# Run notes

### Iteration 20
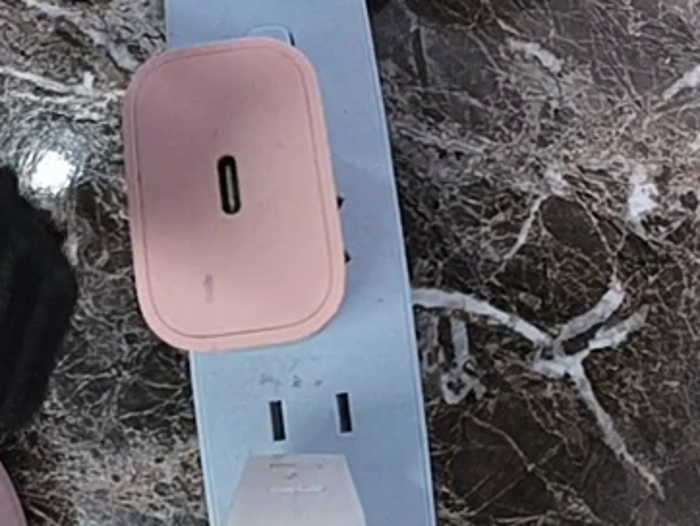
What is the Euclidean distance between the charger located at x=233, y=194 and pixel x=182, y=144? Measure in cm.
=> 1.0 cm
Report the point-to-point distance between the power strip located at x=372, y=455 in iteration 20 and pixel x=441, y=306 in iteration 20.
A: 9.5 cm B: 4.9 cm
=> B
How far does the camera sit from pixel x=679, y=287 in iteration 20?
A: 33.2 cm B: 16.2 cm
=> B

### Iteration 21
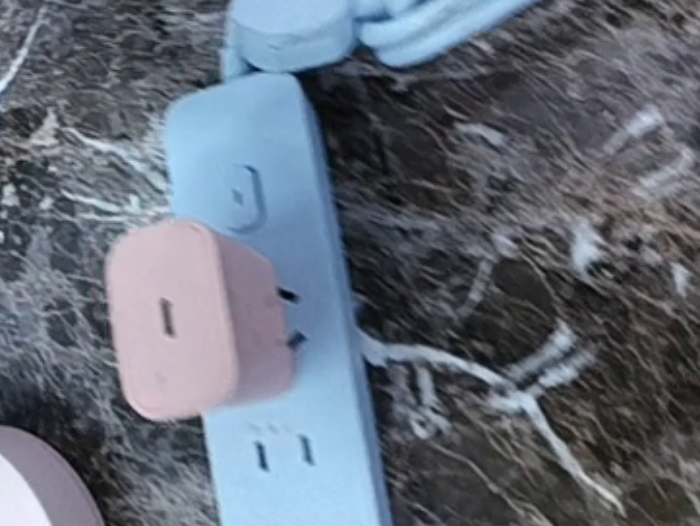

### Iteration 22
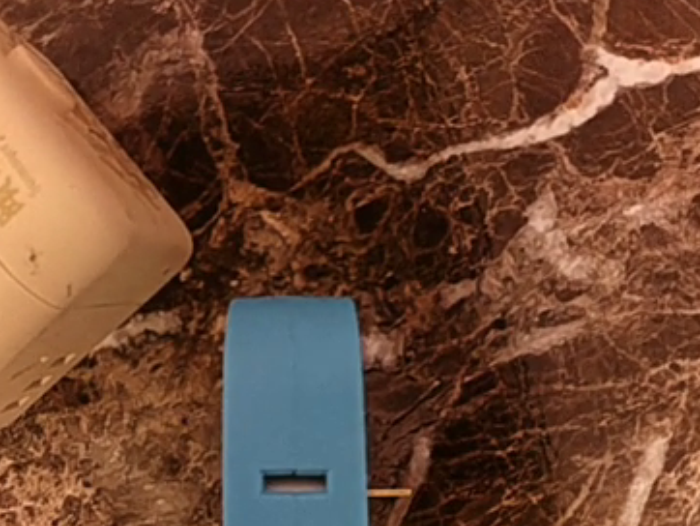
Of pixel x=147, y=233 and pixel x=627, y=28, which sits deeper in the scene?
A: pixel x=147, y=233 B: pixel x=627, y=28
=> B
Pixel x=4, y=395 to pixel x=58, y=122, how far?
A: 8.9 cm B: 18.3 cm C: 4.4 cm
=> C
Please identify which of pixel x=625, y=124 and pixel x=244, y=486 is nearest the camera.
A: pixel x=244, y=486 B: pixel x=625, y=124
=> A

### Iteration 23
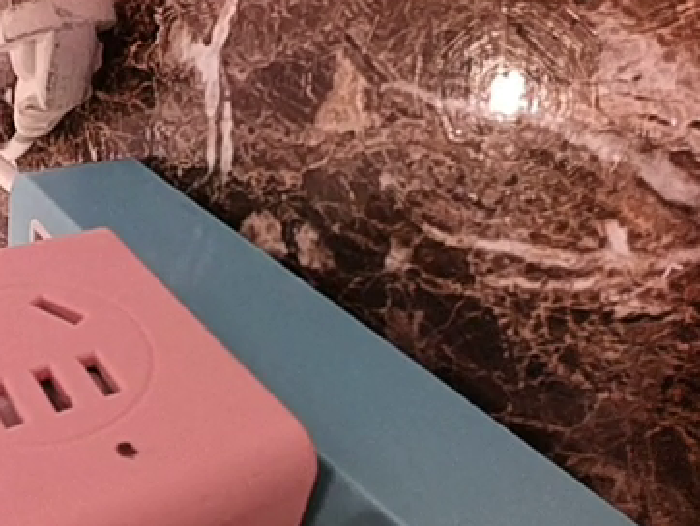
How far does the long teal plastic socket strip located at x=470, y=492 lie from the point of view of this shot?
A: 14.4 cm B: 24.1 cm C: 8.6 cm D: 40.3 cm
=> C

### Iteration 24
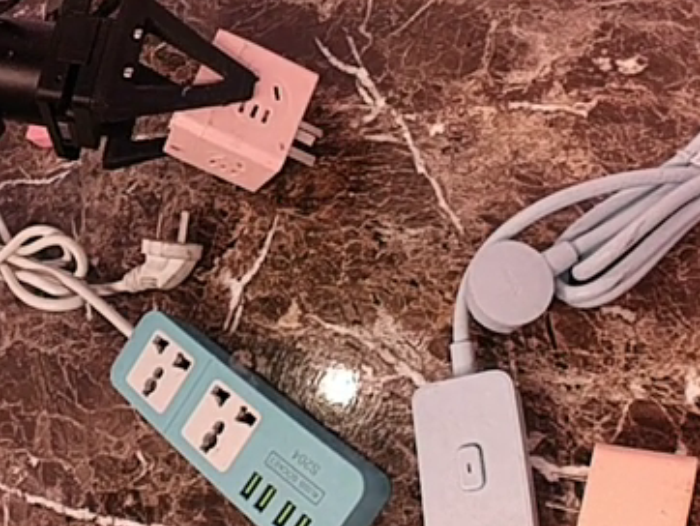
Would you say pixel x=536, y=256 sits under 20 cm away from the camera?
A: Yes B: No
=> B
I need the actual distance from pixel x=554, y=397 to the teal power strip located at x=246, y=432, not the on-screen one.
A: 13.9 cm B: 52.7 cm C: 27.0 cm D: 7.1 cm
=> A
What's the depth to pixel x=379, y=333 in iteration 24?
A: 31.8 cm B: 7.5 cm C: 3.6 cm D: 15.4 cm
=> A
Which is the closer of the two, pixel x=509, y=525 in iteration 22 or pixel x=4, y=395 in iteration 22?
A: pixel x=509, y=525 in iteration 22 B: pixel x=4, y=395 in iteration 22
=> B
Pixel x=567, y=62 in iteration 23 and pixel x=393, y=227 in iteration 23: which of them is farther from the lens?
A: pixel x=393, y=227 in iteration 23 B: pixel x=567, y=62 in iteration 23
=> A
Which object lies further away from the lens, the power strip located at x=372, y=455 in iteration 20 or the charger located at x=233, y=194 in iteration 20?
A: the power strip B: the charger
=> A
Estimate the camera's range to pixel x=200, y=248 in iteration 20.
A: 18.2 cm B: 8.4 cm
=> B
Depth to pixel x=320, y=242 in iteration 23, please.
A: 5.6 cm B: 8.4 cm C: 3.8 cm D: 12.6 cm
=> D
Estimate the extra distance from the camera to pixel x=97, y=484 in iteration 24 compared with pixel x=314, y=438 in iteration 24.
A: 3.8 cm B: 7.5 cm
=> B
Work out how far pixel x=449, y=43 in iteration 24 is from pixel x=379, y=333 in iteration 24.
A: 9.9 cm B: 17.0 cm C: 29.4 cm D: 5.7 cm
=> B
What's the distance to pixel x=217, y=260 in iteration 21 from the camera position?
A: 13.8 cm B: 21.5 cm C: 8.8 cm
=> A
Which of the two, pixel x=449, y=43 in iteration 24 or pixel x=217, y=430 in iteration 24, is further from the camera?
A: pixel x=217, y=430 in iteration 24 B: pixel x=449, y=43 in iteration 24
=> B
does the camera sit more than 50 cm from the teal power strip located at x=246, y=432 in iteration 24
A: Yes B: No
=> B
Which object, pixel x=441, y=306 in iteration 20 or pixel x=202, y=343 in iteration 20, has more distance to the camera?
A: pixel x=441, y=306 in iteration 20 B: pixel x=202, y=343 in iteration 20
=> A
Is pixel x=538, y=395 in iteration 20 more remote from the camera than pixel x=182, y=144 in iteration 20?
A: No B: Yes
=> B
